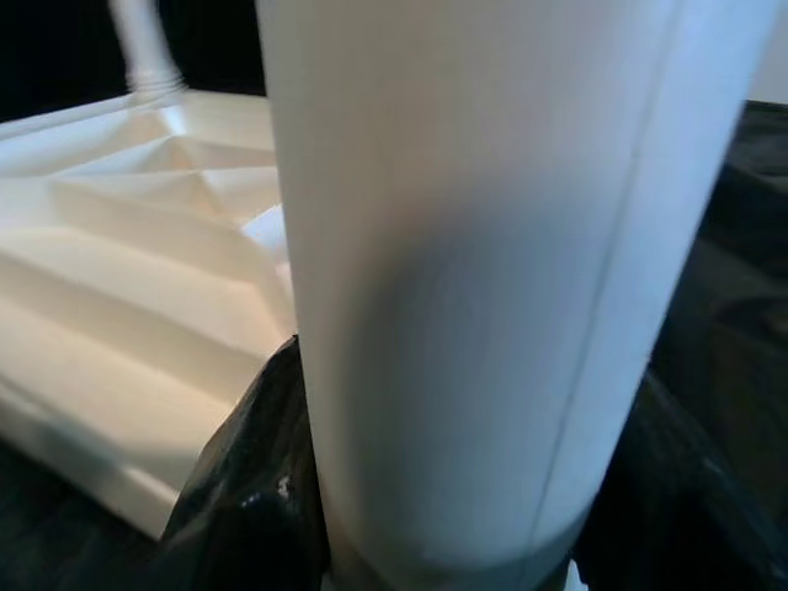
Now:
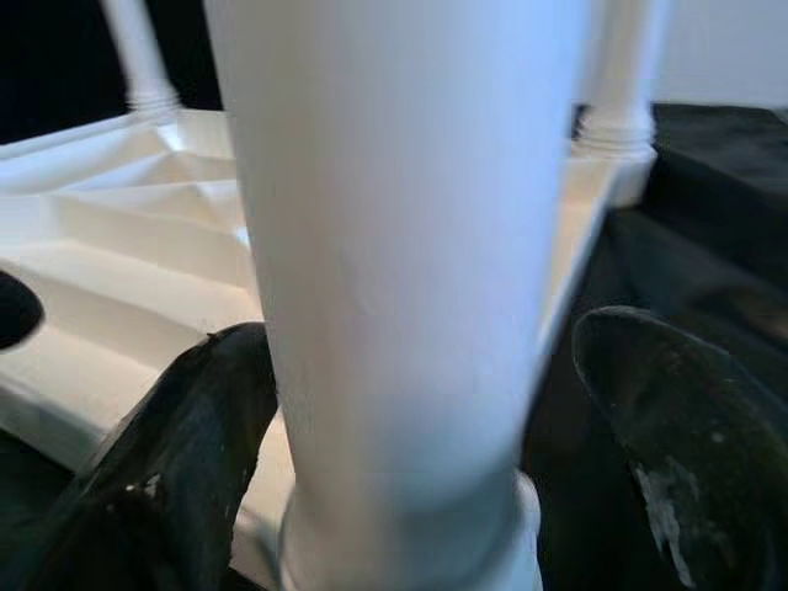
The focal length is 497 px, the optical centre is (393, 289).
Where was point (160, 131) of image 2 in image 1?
[162, 113]
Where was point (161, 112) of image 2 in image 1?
[163, 94]
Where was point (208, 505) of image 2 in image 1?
on the gripper
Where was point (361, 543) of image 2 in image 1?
out of view
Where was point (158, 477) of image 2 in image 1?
on the gripper
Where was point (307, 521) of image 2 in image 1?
out of view
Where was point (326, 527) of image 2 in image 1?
out of view
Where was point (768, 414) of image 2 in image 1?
on the gripper
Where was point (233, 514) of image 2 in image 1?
on the gripper
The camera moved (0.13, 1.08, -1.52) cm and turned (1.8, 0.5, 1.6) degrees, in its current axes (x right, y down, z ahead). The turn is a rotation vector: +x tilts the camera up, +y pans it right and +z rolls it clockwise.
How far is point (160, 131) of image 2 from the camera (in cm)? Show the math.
In image 1: (162, 113)
Lens distortion: small
With the camera's turn undone = (162, 113) rotated by (-1.8, -0.5, -1.6) degrees = (155, 136)
Disparity in x = 155 - 160 = -5 px, too small to triangulate
Depth by eye: about 43.9 cm
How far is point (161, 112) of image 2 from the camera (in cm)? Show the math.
In image 1: (163, 94)
Lens distortion: small
With the camera's turn undone = (163, 94) rotated by (-1.8, -0.5, -1.6) degrees = (155, 118)
Disparity in x = 155 - 161 = -6 px, too small to triangulate
Depth by eye: about 47.4 cm
